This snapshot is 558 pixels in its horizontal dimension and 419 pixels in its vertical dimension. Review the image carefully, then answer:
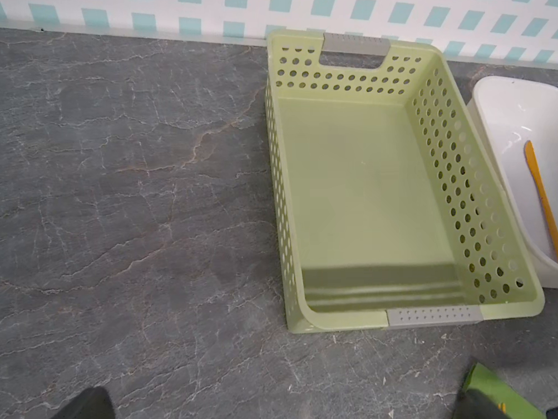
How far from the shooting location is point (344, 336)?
13.66 inches

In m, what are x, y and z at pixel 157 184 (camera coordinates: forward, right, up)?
(0.382, -0.124, 0.024)

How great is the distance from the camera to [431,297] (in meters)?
0.38

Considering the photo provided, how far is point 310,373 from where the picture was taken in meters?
0.33

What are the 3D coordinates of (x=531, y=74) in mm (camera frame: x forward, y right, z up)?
(595, 408, 204)

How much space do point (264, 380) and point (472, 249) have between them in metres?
0.24

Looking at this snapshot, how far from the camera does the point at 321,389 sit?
0.32 metres

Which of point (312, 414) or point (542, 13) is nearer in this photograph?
point (312, 414)

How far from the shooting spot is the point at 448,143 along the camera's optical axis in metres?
0.41

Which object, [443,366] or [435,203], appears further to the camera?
[435,203]

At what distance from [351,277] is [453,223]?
0.429ft

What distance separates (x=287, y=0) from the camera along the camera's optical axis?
1.641ft

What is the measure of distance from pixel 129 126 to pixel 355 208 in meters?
0.26

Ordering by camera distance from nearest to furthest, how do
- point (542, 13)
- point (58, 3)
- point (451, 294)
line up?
1. point (451, 294)
2. point (58, 3)
3. point (542, 13)

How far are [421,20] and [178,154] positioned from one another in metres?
0.41

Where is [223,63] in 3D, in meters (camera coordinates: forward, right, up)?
(0.475, -0.070, 0.175)

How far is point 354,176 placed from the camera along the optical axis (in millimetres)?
426

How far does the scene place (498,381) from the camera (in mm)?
349

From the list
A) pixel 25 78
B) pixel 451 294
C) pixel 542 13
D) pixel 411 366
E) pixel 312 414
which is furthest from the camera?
pixel 542 13

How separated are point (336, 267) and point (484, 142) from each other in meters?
0.21

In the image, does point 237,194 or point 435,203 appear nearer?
point 237,194

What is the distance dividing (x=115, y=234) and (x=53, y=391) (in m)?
0.13

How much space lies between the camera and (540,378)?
365 mm
